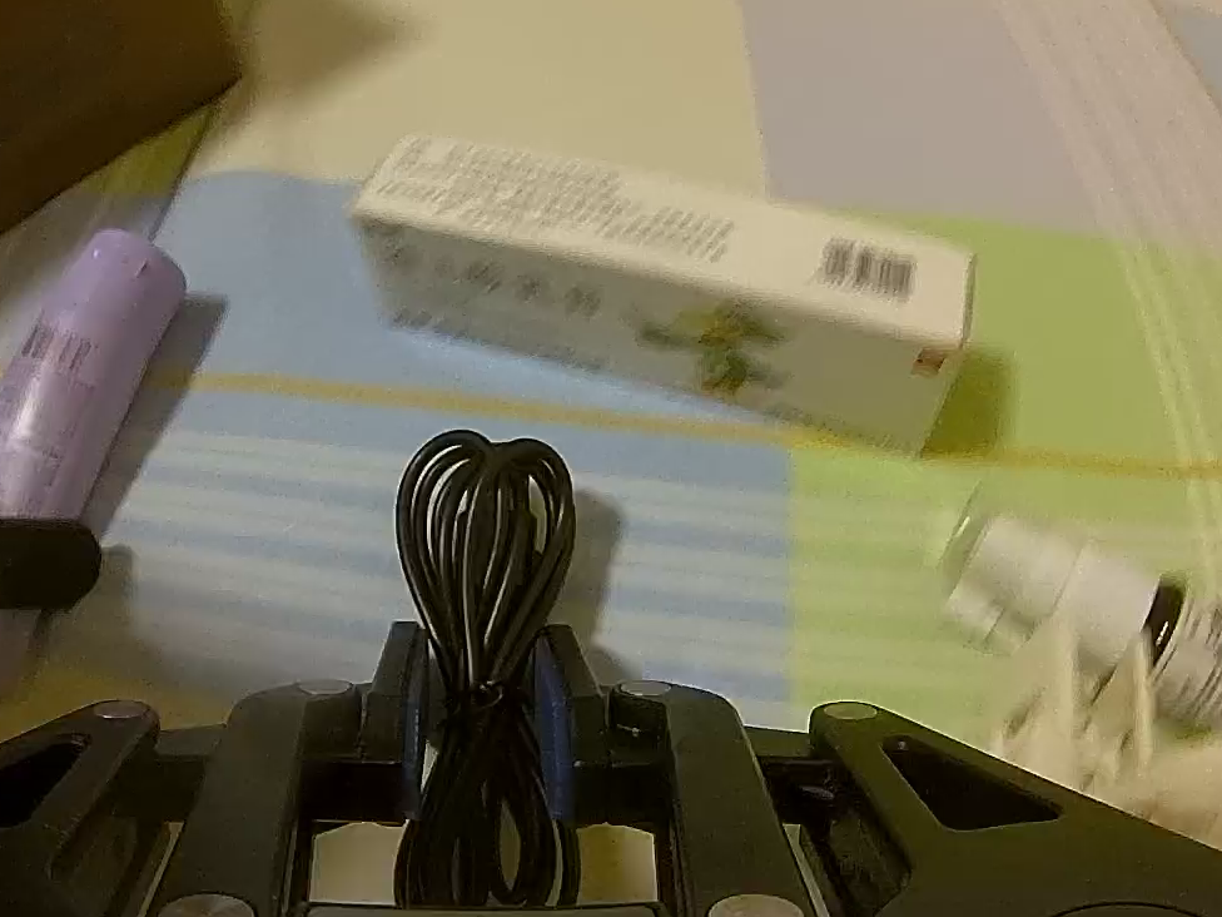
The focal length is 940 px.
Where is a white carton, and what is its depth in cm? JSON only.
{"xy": [671, 297], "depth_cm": 17.5}
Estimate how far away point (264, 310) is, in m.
0.231
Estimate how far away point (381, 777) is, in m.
0.091
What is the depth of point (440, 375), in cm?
21.2
